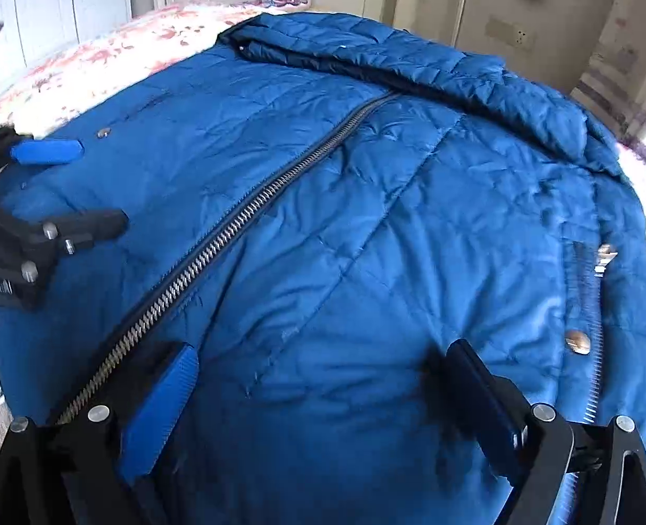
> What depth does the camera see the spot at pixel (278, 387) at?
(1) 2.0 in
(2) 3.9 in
2
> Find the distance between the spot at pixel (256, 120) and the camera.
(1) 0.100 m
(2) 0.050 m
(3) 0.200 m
3
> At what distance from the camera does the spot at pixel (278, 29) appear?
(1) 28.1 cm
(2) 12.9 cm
1
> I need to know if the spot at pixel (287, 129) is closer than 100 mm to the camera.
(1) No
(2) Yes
1
